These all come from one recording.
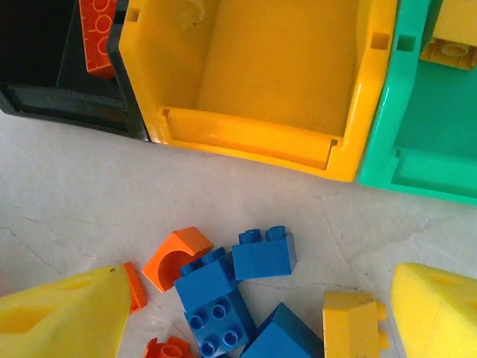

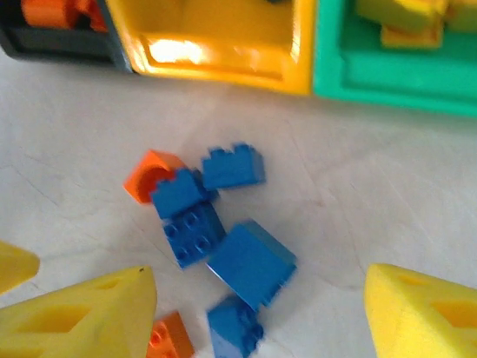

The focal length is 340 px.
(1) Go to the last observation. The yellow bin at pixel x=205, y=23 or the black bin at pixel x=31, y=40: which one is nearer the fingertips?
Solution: the yellow bin
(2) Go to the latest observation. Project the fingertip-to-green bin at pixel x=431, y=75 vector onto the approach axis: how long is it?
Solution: 9.9 cm
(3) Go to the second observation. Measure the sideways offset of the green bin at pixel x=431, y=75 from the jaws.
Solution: 8.5 cm right
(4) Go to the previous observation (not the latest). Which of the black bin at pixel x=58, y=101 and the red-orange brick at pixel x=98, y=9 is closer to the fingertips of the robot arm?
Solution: the black bin
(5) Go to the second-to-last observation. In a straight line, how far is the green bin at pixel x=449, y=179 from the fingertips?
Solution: 11.7 cm
